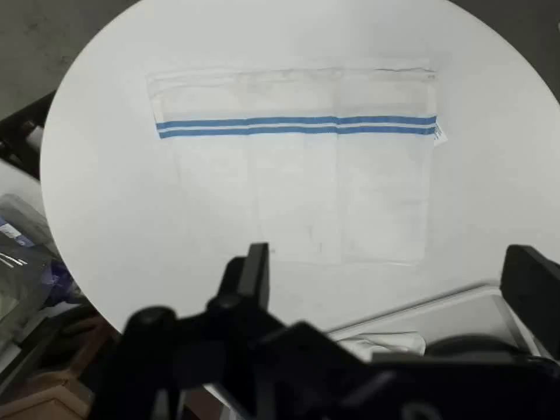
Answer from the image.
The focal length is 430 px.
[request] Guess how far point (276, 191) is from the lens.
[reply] 0.676 m
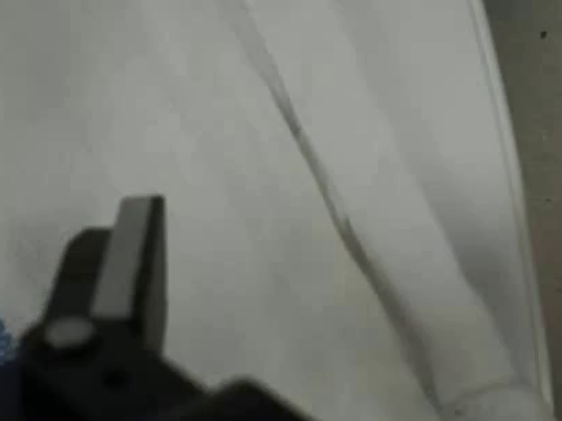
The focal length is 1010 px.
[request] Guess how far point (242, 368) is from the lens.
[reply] 0.187 m
